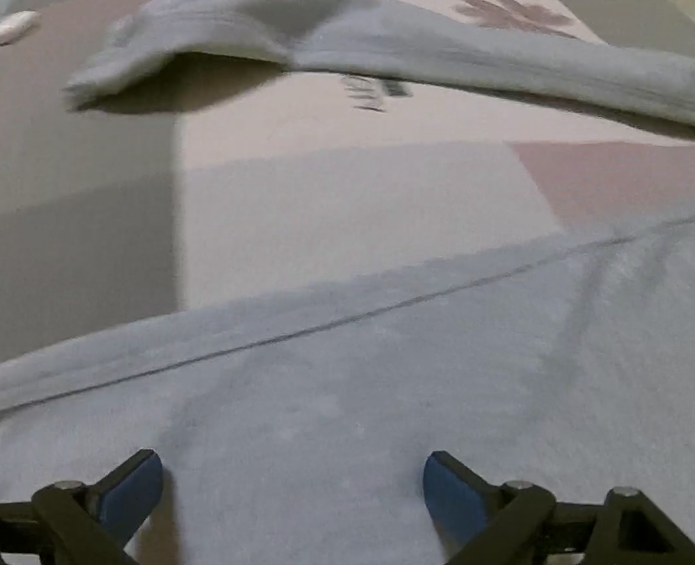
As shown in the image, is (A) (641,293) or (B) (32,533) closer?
(B) (32,533)

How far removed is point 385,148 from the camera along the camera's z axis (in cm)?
23.8

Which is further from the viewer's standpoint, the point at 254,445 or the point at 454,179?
the point at 454,179

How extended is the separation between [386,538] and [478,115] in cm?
22.2

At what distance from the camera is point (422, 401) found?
0.528ft

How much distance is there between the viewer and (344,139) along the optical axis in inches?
9.49

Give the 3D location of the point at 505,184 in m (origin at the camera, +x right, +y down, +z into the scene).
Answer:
(0.076, -0.048, 0.228)

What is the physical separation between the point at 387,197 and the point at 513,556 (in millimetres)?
170

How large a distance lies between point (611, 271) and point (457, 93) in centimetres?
14.2

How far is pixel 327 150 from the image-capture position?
0.774 feet

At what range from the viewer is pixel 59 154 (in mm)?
240

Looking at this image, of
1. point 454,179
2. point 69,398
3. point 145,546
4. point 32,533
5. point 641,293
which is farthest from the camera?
point 454,179

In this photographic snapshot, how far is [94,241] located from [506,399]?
7.23 inches

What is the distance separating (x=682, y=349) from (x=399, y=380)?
4.97 inches

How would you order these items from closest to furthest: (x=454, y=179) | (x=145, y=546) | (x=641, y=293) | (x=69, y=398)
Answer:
(x=145, y=546)
(x=69, y=398)
(x=641, y=293)
(x=454, y=179)

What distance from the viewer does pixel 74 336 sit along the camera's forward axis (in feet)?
0.569

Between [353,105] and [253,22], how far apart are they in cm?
7.9

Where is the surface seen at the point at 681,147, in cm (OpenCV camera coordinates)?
(22.3, -9.6, 26.4)

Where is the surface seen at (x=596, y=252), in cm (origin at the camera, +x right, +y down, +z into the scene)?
(11.0, -1.6, 19.8)

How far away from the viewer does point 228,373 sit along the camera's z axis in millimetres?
165

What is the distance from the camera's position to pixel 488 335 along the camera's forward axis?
0.574 feet

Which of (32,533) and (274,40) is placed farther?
(274,40)

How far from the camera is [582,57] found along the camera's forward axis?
27.1cm
